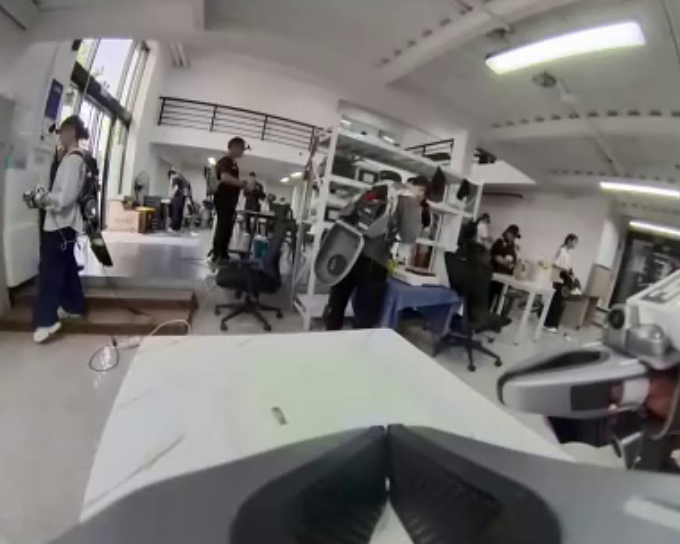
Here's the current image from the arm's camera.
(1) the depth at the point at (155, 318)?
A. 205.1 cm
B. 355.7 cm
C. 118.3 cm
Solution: A. 205.1 cm
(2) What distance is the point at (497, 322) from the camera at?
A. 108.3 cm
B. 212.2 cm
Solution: B. 212.2 cm
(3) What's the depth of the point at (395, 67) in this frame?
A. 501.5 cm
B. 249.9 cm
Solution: B. 249.9 cm
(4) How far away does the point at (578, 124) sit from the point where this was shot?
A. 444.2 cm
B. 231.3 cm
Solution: B. 231.3 cm
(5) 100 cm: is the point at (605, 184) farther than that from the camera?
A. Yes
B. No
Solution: A. Yes
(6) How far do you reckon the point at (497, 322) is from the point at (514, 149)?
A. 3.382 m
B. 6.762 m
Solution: A. 3.382 m
